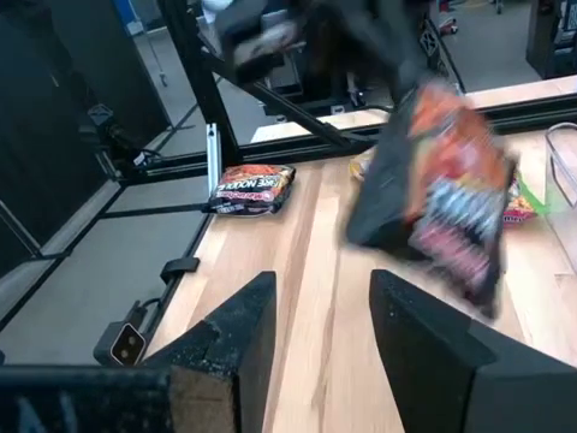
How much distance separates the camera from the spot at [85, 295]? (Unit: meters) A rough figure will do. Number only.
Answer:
1.90
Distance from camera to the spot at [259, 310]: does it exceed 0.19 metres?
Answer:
no
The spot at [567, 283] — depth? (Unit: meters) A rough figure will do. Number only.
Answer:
0.40
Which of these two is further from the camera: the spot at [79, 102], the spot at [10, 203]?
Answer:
spot at [10, 203]
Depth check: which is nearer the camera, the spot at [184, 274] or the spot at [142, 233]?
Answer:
spot at [184, 274]
